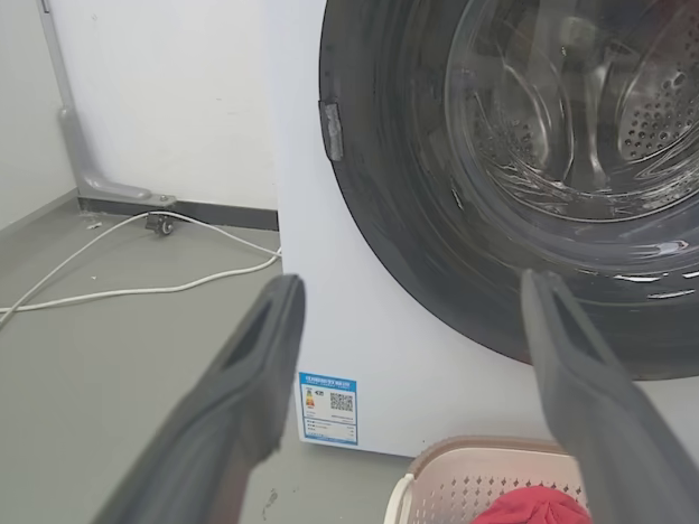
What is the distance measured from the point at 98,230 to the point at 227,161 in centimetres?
33.9

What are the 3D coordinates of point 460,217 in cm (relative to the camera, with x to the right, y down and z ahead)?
(9.8, -3.9, 47.7)

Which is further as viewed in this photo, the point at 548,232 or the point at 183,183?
the point at 183,183

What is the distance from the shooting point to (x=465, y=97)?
0.465 m

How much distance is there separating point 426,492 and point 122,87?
1.023m

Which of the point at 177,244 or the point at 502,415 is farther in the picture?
the point at 177,244

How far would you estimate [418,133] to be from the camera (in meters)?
0.450

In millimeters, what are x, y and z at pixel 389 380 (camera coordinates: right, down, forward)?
(44, 132, 613)

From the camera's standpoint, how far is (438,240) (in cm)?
47.7

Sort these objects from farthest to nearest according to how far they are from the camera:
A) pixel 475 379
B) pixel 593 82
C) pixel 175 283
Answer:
pixel 175 283
pixel 475 379
pixel 593 82

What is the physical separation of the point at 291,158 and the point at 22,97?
86.4 centimetres

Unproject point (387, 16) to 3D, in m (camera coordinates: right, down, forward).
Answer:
(0.027, -0.180, 0.398)

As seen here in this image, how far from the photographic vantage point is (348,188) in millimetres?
471

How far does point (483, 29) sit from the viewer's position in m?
0.432

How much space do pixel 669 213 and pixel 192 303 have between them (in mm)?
823

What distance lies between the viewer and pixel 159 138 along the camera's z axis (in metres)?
1.226

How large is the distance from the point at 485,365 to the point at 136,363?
584 millimetres

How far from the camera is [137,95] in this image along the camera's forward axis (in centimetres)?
118.6

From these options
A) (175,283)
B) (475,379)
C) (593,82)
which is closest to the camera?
(593,82)

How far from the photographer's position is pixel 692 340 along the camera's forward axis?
435 mm

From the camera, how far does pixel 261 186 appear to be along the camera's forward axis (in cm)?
121.4

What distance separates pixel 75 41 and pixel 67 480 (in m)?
0.856

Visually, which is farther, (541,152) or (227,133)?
(227,133)
